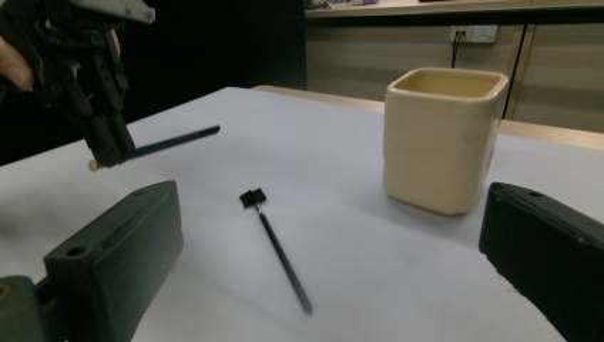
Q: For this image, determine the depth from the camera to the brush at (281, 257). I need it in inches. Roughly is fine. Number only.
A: 10
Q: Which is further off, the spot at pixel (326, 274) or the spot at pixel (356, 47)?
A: spot at pixel (356, 47)
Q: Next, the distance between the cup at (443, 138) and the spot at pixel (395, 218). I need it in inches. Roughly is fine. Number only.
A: 3
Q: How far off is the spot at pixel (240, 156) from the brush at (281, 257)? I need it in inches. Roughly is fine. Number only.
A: 8
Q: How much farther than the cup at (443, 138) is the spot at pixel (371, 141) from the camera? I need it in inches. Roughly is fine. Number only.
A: 7
